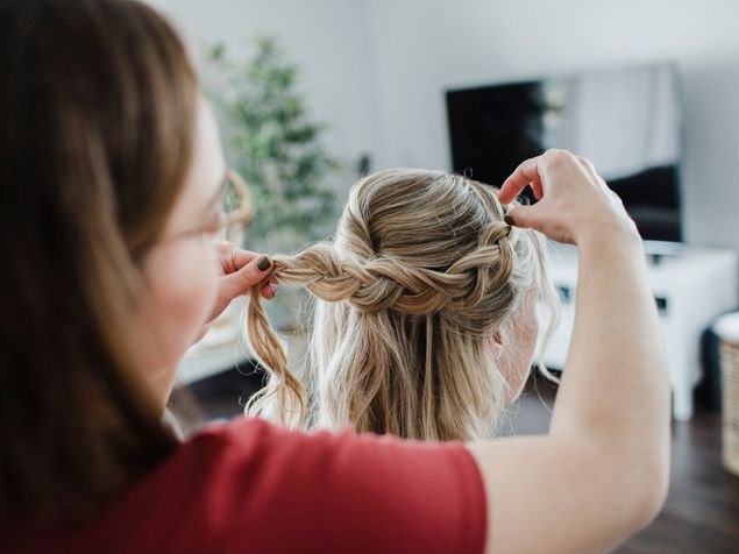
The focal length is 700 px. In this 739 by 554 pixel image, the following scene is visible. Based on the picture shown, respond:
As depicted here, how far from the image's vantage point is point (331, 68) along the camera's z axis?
3.82 metres

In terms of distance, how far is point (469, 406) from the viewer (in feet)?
2.91

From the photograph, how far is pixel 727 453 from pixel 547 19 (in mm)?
1962

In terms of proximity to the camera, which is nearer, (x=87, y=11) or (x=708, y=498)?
(x=87, y=11)

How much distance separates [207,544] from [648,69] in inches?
103

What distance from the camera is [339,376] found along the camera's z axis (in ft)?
3.00

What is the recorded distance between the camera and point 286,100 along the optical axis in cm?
316

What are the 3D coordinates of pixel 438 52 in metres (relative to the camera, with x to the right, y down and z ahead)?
(0.36, -1.16, 3.62)

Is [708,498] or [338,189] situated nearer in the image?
[708,498]

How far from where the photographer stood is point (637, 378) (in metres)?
0.52

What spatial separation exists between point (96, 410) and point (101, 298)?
68 millimetres

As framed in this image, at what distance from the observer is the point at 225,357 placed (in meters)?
3.42

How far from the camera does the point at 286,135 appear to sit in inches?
125

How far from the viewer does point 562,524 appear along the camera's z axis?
466 millimetres

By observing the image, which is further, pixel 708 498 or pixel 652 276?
pixel 652 276

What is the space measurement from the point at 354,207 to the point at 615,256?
15.9 inches

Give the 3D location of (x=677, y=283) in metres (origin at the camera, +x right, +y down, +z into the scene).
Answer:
(1.09, 0.02, 2.46)

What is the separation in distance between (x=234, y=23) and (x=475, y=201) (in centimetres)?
290

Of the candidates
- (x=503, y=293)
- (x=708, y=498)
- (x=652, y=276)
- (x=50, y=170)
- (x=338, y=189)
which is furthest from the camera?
(x=338, y=189)

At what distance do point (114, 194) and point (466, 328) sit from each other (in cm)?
56

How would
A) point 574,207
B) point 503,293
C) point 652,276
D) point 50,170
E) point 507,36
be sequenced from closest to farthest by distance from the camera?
1. point 50,170
2. point 574,207
3. point 503,293
4. point 652,276
5. point 507,36

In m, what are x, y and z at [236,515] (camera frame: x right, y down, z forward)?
(-0.08, 0.15, 0.43)

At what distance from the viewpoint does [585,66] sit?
2995mm
